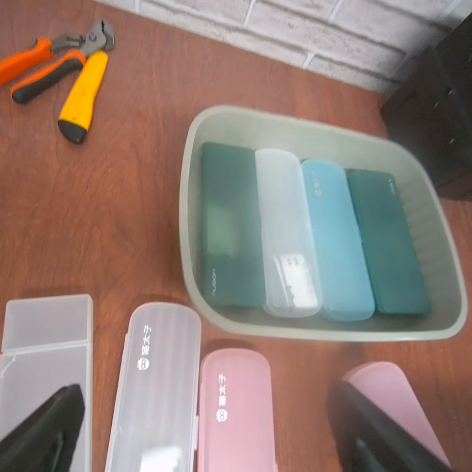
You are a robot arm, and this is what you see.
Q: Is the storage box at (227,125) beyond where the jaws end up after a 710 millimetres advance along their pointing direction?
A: No.
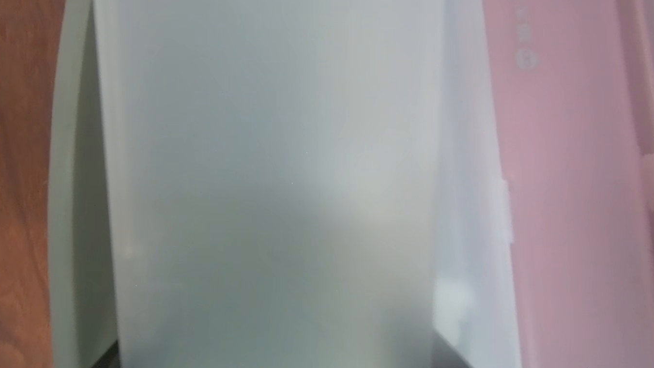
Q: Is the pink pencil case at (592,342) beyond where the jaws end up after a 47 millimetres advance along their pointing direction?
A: No.
